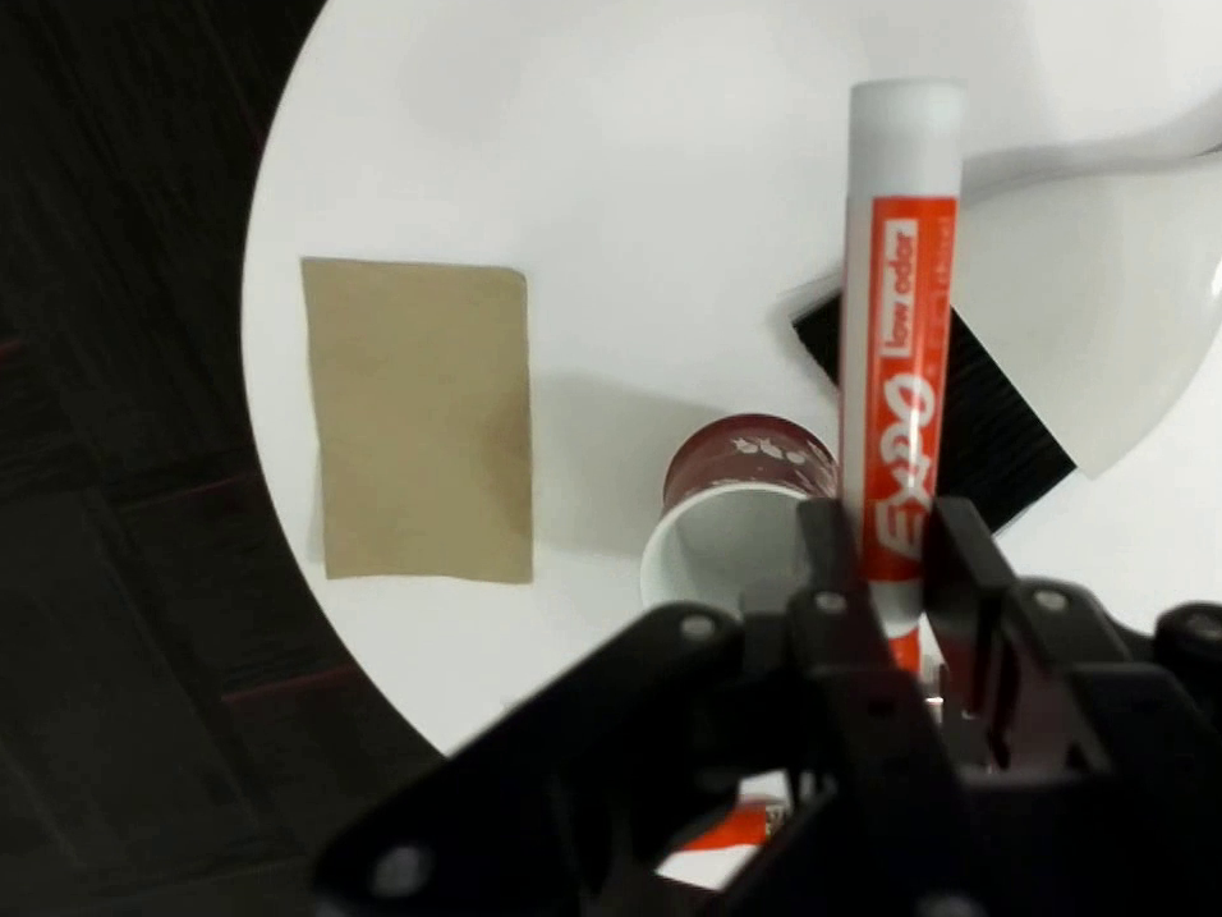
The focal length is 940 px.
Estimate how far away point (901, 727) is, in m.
0.095
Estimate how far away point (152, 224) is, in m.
1.148
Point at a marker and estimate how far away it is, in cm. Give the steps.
Location: (905, 342)
Edges: (838, 373), (946, 378)
Size in the image = √((946 − 838)² + (378 − 373)²) = 108 px
Physical size ≈ 1.7 cm
Distance = focal length × physical size ÷ size in the image = 940 × 1.7 ÷ 108 = 14.8 cm
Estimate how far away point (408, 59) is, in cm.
40.7
